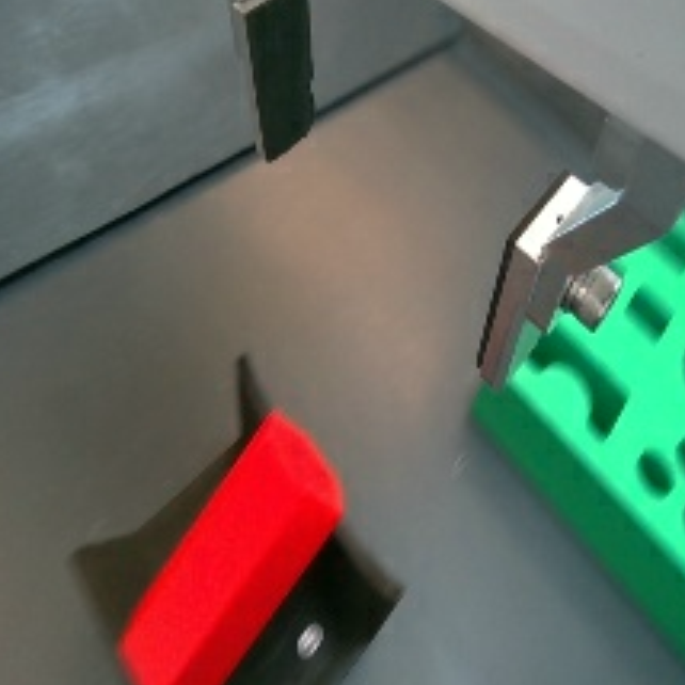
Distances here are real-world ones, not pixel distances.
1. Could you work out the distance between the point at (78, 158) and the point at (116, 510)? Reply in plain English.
Looks like 194 millimeters.
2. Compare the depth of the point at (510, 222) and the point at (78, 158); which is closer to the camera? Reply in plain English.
The point at (78, 158) sits closer.
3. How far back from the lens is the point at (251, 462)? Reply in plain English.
Estimated at 217 millimeters.
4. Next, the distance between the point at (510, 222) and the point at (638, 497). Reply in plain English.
approx 218 millimeters
